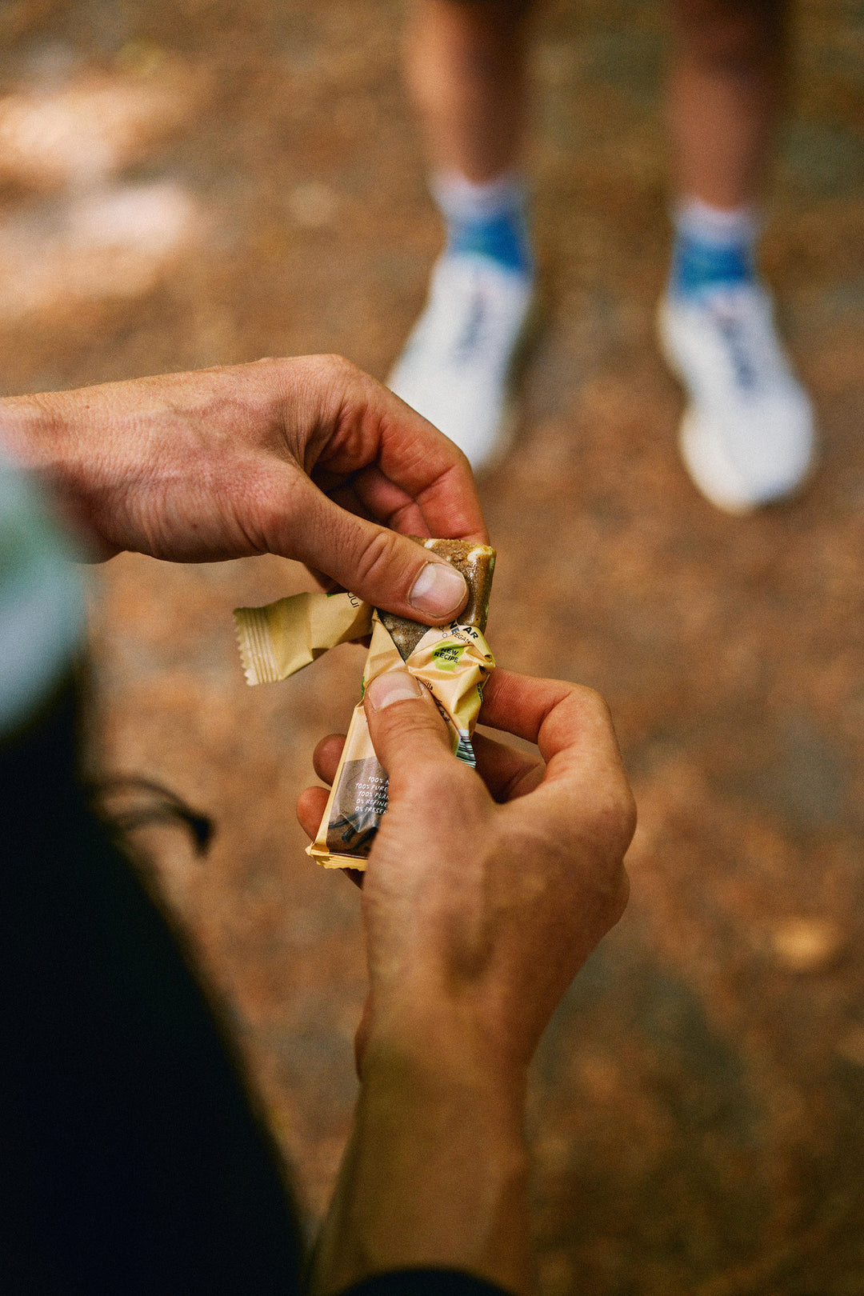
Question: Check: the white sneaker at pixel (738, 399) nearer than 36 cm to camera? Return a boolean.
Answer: false

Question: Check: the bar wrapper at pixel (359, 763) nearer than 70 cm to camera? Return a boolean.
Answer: true

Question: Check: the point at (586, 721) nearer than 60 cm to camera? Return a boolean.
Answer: true

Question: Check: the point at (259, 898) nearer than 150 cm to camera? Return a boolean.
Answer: true

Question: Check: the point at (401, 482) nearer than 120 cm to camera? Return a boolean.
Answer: true

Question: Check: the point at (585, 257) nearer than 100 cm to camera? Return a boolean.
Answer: true

